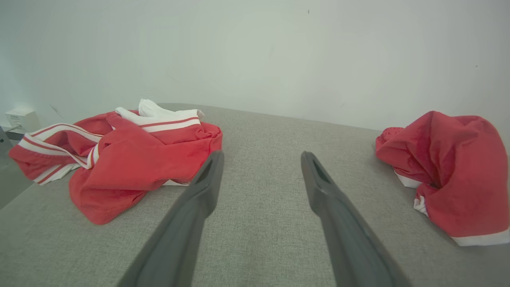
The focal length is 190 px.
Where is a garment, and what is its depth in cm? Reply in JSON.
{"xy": [454, 171], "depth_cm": 21.6}
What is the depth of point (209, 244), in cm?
19.6
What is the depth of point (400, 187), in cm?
29.0
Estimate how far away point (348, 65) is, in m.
0.57
